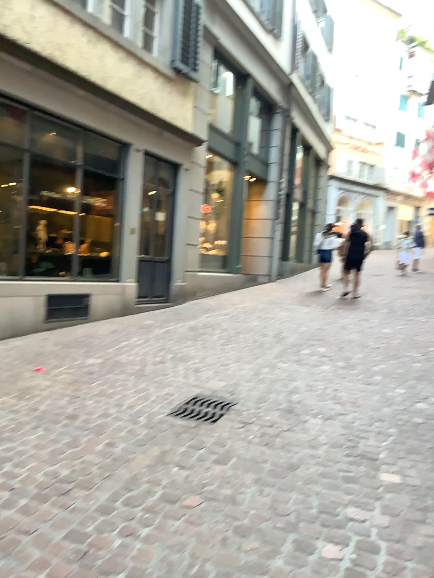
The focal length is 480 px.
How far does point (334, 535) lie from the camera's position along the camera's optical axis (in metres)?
2.05

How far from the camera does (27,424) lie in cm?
306

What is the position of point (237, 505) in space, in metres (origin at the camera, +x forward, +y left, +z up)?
(2.25, -0.10, -1.04)

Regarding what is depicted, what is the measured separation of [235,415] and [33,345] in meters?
2.54

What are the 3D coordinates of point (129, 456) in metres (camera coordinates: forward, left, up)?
(2.72, 0.49, -0.98)

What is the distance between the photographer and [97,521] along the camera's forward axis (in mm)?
2115

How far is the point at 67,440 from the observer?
288 centimetres

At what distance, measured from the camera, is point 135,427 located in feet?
10.2

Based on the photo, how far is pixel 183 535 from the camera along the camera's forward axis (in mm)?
2029

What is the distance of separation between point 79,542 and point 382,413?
7.63 feet

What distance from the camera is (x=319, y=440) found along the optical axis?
9.78ft

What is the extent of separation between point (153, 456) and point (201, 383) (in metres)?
1.32

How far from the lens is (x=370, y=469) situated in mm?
2637

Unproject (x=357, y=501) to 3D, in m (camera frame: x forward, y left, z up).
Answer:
(2.31, -0.68, -1.05)

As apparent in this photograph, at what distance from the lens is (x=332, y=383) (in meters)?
4.10
